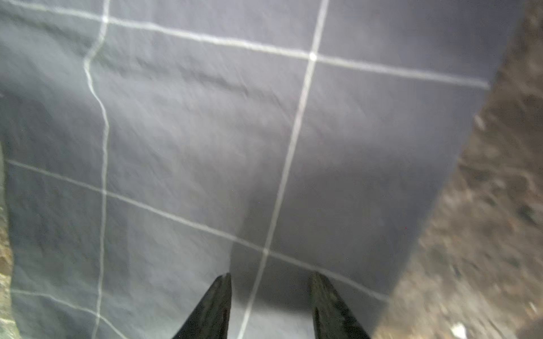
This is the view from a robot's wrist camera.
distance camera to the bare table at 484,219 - 0.079 m.
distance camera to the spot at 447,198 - 0.080 m.
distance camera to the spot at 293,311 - 0.104 m.
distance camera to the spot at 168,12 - 0.084 m.
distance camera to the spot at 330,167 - 0.086 m.
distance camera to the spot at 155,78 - 0.091 m.
